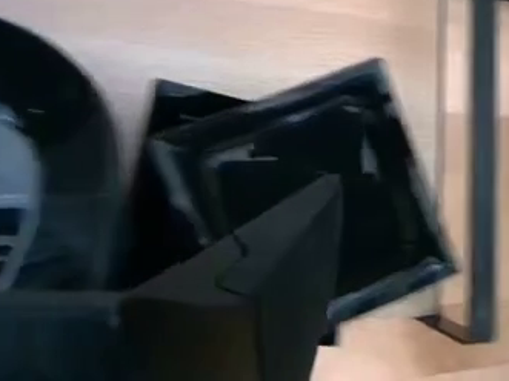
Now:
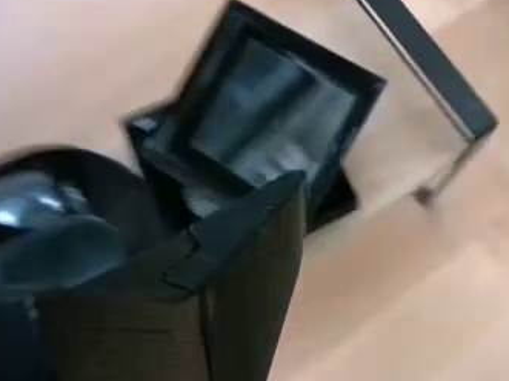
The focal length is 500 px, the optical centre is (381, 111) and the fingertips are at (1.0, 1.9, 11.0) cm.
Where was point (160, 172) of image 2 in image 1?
[159, 180]
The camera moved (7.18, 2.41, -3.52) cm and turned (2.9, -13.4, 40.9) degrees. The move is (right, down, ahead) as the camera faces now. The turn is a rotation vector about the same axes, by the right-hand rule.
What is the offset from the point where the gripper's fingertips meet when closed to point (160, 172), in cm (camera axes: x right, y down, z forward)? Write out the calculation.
Match in image 1: (159, 180)
Lens distortion: small
With the camera's turn undone = (159, 180) rotated by (-2.9, 13.4, -40.9) degrees = (378, 284)
Parallax in x = 378 - 160 = 218 px
Pixels from centre = 378 - 381 = -3 px
Depth = (focal length * move right - pixels from centre * move ahead) / parallax = (500 * 7.18 - (-3) * (-3.52)) / 218 = (3590 - 10.56) / 218 = 3579.44 / 218 = 16.4 cm
Right of the camera = (x - centre x) * depth / focal length = (160 - 381) * 16.4 / 500 = -7.2 cm
Down from the camera = (y - centre y) * depth / focal length = (172 - 111) * 16.4 / 500 = 2.0 cm
From the fingertips = (right, down, depth) - fingertips = (-7.2, 2.0, 16.4) - (1.0, 1.9, 11.0) = (-8.2, 0.1, 5.4) cm
Between the fingers? no
